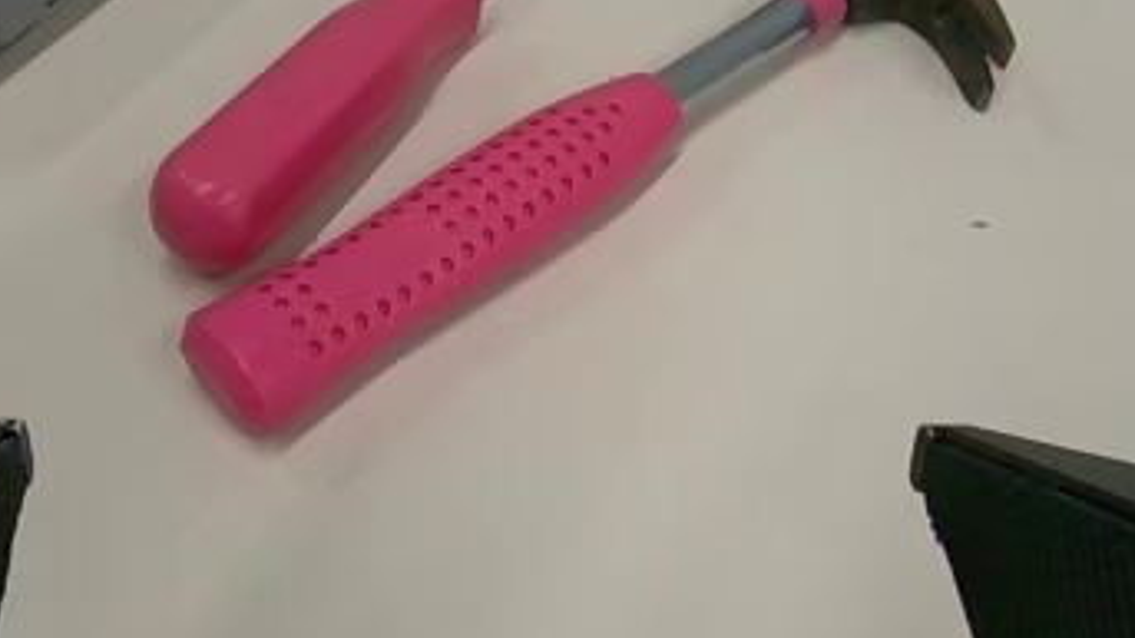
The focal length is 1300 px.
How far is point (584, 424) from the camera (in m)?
0.20
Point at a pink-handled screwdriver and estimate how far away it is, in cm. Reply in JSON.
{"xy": [329, 97], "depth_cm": 22.7}
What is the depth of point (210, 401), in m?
0.21
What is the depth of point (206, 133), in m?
0.22
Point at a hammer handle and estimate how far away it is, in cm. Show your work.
Position in the image: (286, 338)
Edges: (409, 192), (469, 291)
Span in pixels = sqrt((469 - 409)^2 + (291 - 192)^2) = 116 px
True span: about 1.9 cm
Depth = focal length * true span / span in pixels = 1300 * 1.9 / 116 = 21.3 cm
